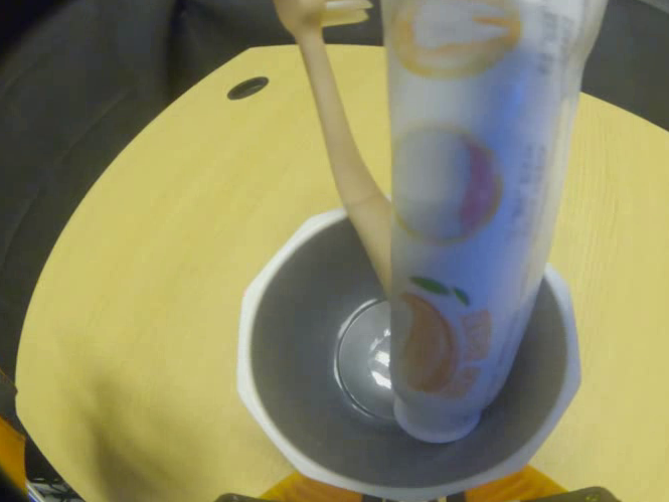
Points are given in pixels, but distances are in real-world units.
Question: Calculate the distance from the point at column 189, row 137 to the point at column 249, row 53.
Answer: 0.269 m

Question: For this image, determine the depth of the point at column 201, row 251.
Answer: 0.281 m

Question: hey which is further back, the point at column 249, row 53 or the point at column 352, row 370
Answer: The point at column 249, row 53

Question: Which has more distance from the camera: the point at column 523, row 388 or the point at column 234, row 207?
Answer: The point at column 234, row 207

Question: dist the point at column 352, row 370 to the point at column 234, row 207?
Answer: 0.227 m

Question: Camera-to-point at column 189, row 137 range?
Answer: 0.378 m

Question: How distant is the point at column 201, row 251 from the point at column 192, row 298?
Answer: 0.049 m

Question: Estimate how far from the lens the point at column 192, row 298 is.
Answer: 0.262 m

